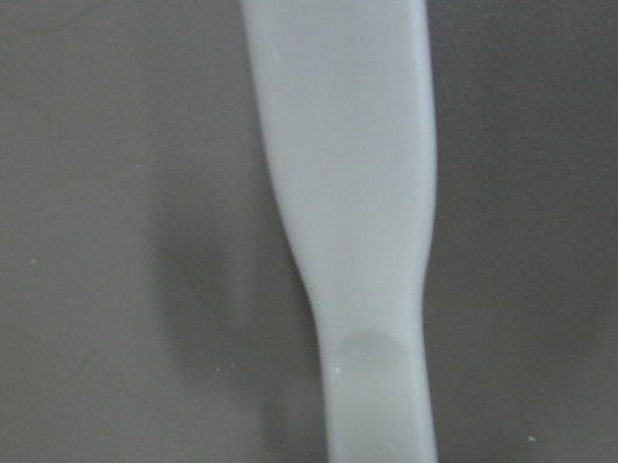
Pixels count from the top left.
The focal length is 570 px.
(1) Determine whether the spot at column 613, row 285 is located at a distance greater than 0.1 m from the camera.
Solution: yes
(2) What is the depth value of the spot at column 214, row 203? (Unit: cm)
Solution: 18.1 cm
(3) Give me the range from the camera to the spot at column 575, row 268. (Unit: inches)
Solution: 6.8 in
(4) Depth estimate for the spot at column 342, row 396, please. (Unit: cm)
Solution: 13.7 cm
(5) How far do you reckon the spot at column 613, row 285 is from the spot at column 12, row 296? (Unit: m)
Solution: 0.193 m
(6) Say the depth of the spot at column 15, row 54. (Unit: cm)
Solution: 18.2 cm
